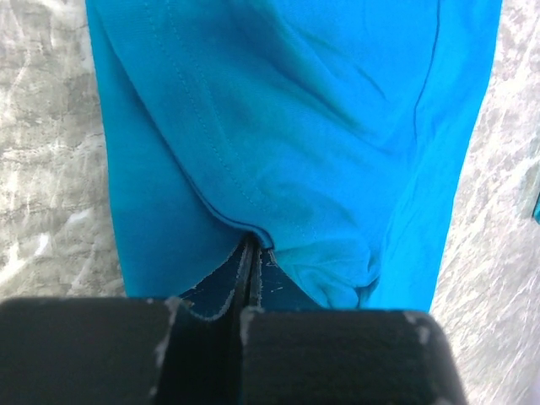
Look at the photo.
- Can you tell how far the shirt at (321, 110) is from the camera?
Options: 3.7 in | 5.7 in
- 5.7 in
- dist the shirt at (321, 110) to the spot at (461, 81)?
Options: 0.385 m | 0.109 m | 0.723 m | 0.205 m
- 0.109 m
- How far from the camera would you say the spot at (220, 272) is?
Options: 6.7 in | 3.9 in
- 3.9 in
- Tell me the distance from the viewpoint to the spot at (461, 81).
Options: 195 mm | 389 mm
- 195 mm
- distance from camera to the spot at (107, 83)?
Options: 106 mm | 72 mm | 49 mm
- 106 mm
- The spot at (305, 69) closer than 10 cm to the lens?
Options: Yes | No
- No
